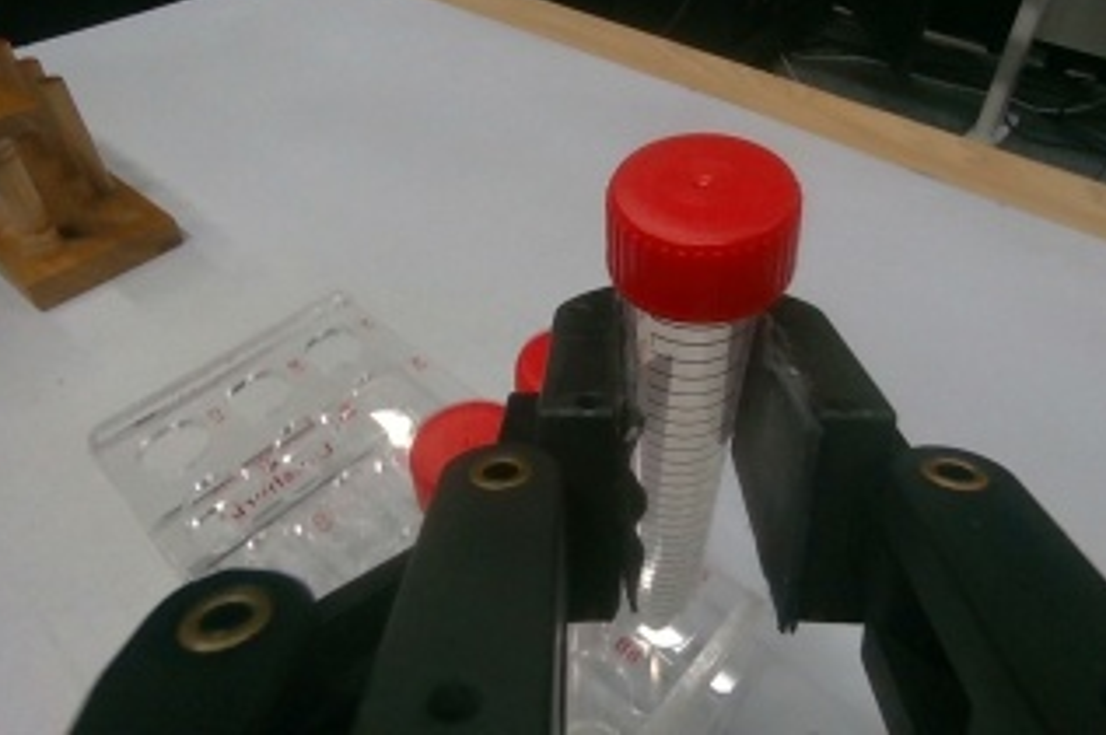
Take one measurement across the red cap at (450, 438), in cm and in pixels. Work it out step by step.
Physical size ≈ 1.7 cm
Edges: (415, 473), (488, 403)
Size in pixels = √((488 - 415)² + (473 - 403)²) = 101 px
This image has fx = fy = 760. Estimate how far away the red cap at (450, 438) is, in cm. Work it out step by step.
Depth = focal length · physical size / size in pixels = 760 · 1.7 / 101 = 12.8 cm
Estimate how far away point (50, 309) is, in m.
0.332
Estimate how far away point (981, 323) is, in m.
0.337
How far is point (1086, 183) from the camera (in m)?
0.465
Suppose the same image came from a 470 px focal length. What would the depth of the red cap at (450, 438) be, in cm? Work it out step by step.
Depth = focal length · physical size / size in pixels = 470 · 1.7 / 101 = 7.9 cm
